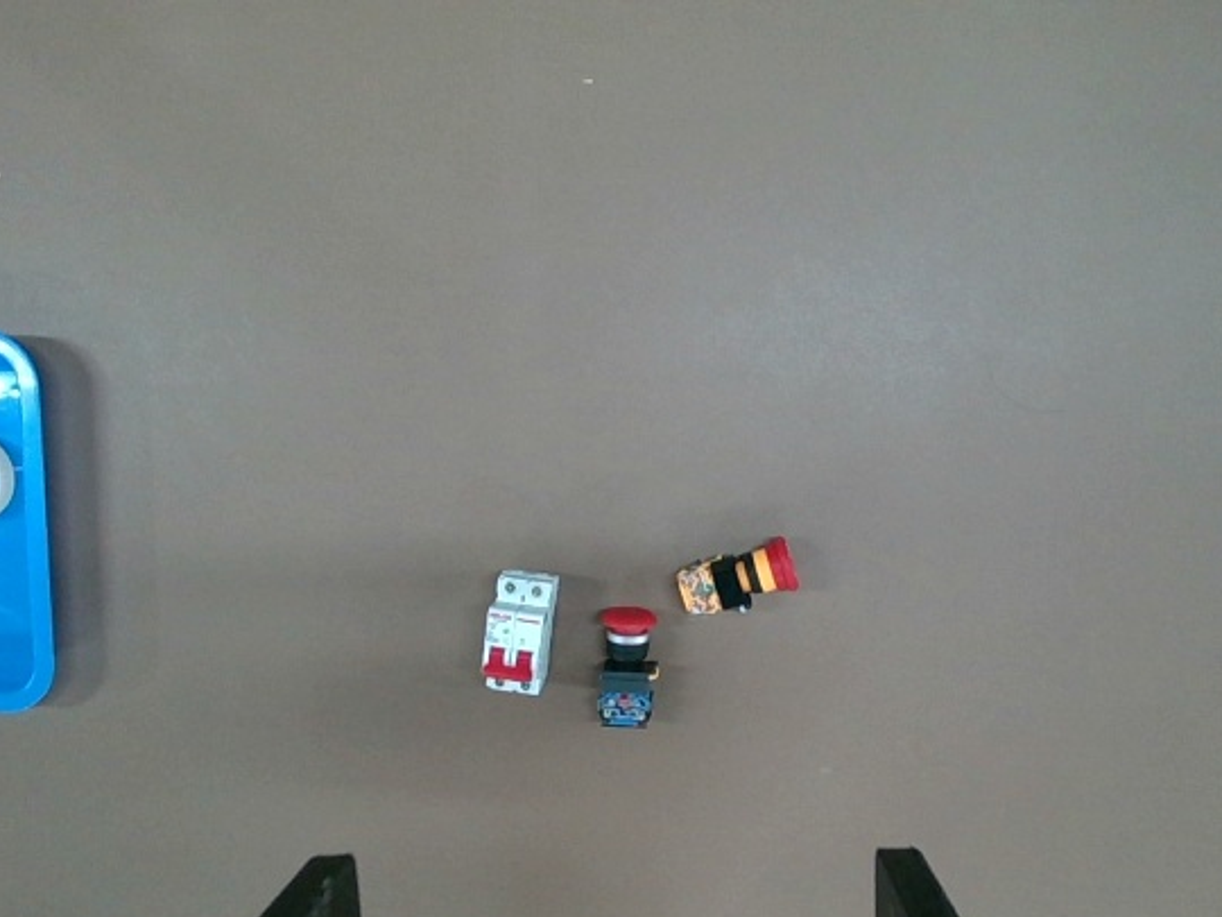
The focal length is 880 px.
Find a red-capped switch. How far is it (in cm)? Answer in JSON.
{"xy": [738, 578], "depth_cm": 58.3}
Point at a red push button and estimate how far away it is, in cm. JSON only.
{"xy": [627, 660], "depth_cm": 59.5}
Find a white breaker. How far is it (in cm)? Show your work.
Pixel: (521, 632)
Opposite edges: (512, 692), (525, 570)
Size in the image = sqrt((525 - 512)**2 + (692 - 570)**2) = 123 px
Actual size ~ 7.9 cm
Depth = focal length * actual size / size in the image = 880 * 7.9 / 123 = 56.5 cm
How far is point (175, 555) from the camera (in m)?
0.620
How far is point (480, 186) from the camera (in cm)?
57.6
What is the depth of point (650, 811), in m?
0.634
